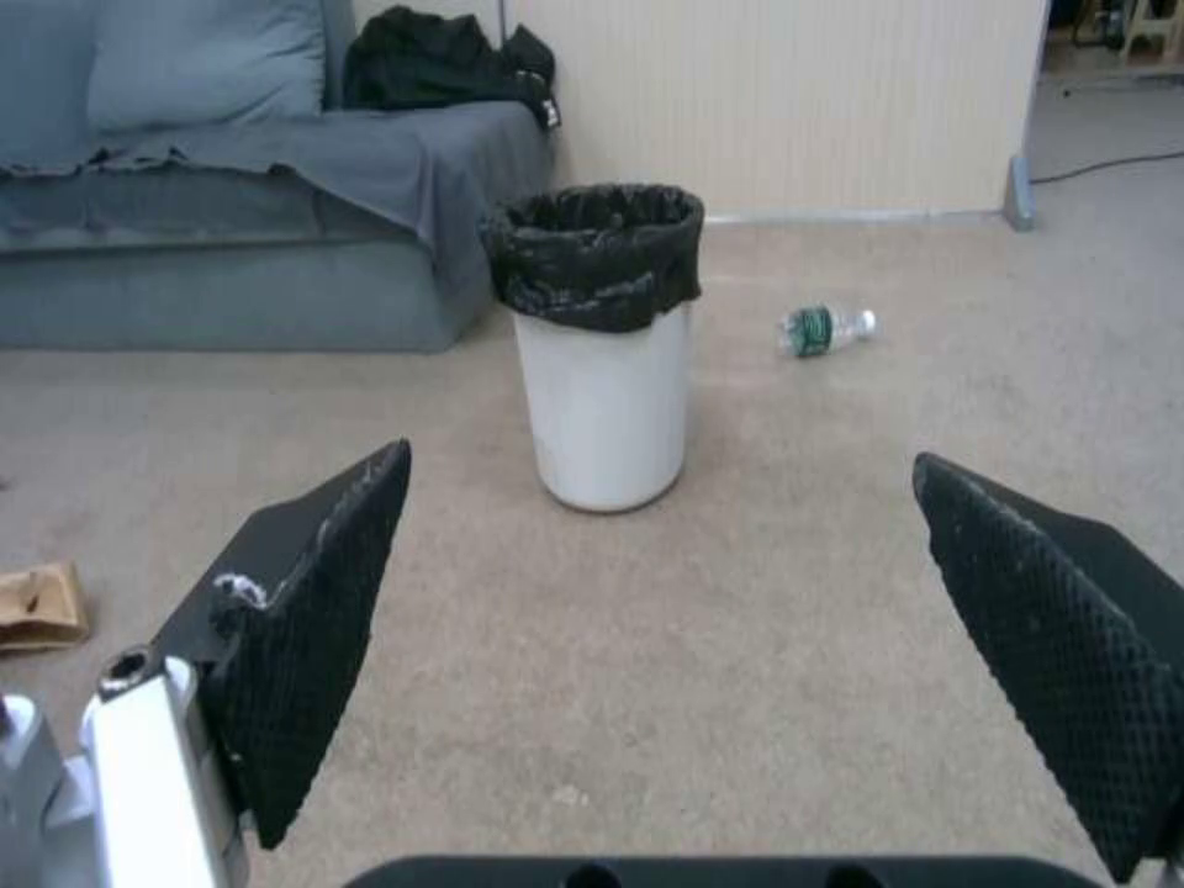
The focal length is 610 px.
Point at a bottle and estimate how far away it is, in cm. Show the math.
Location: (812, 331)
Edge pixels: (780, 336), (876, 320)
Span in the image = √((876 - 780)² + (336 - 320)²) = 97 px
Physical span ≈ 17.1 cm
Distance from the camera = focal length · physical span / span in the image = 610 · 17.1 / 97 = 107.5 cm
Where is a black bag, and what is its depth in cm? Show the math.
Location: (602, 257)
Edge pixels: (490, 259), (697, 259)
Span in the image = 697 - 490 = 207 px
Physical span ≈ 22.8 cm
Distance from the camera = focal length · physical span / span in the image = 610 · 22.8 / 207 = 67.2 cm
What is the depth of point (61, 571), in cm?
65.3
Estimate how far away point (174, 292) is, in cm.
123.6
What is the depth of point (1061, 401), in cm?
84.5
